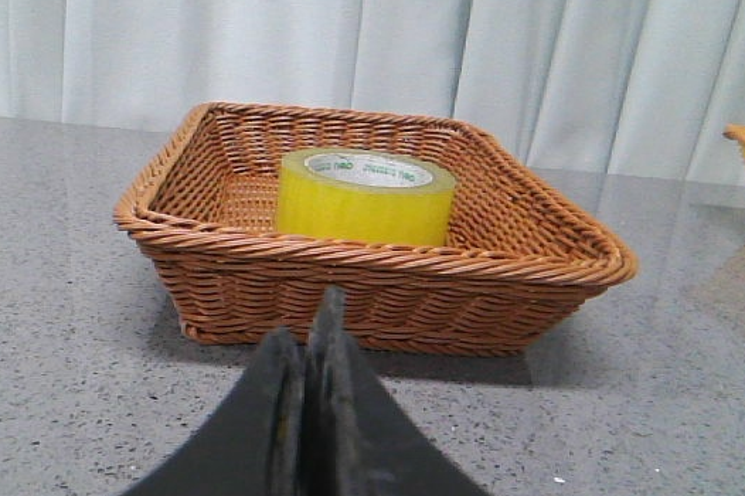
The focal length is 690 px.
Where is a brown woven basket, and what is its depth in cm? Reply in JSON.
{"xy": [214, 245], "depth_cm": 28.7}
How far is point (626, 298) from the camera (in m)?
0.45
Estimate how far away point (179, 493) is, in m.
0.07
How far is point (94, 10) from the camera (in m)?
0.73
